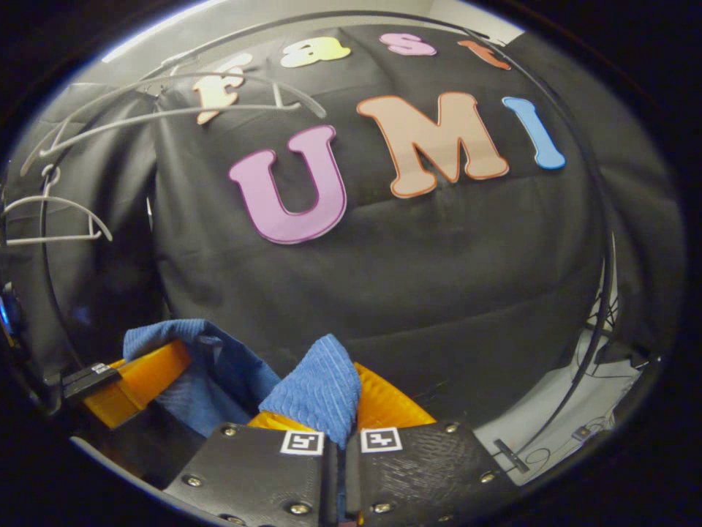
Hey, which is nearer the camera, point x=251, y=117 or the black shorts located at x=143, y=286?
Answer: no black shorts visible
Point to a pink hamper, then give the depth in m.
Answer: not in view
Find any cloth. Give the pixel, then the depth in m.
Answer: x=316, y=387, 0.10 meters
